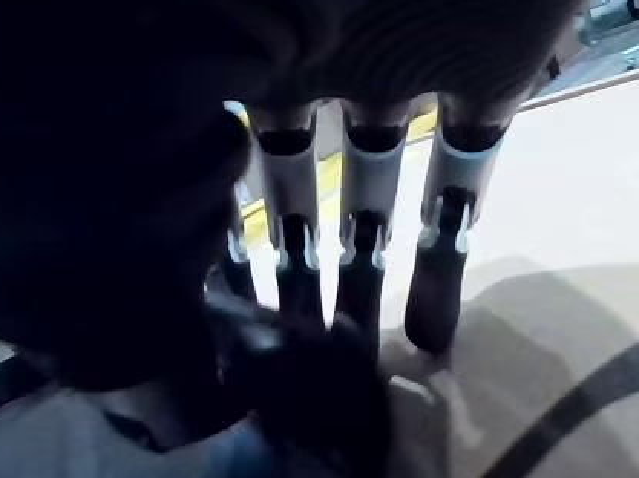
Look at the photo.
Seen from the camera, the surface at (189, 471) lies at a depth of ten centimetres.
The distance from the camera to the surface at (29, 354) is six centimetres.
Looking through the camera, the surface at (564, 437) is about nine centimetres away.
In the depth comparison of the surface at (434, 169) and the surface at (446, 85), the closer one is the surface at (446, 85).
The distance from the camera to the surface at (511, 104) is nine centimetres.
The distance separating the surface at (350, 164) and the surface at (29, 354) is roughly eight centimetres.
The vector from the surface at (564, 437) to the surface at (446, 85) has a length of seven centimetres.
